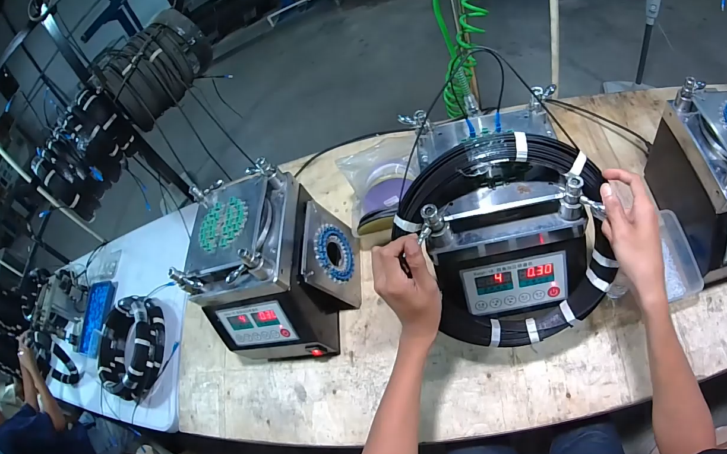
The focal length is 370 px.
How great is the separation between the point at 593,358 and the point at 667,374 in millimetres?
256

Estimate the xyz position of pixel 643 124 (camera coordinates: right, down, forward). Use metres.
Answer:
(0.656, -0.266, 0.667)

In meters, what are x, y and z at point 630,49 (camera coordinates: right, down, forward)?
(1.613, -1.211, 1.674)

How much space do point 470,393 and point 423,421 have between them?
0.322 ft

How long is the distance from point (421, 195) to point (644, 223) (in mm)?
259

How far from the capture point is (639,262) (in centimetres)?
29.0

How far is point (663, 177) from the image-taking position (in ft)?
1.691

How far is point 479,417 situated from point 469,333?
0.176 m

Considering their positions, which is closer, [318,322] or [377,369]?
[377,369]

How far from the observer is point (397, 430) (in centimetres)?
40.8

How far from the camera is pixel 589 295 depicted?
1.397 feet

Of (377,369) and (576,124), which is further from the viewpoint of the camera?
(576,124)

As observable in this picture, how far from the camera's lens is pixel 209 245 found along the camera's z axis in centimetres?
59.0

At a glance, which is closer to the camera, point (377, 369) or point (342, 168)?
point (377, 369)

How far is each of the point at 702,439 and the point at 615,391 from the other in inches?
9.44

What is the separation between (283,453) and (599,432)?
1343 millimetres

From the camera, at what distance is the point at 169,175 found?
1.124 meters

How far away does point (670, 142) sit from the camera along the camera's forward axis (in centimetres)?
45.6

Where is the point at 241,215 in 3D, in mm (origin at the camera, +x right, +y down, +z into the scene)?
(-208, -21, 591)

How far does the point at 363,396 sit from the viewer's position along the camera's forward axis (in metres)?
0.640

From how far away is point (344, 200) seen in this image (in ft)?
2.911
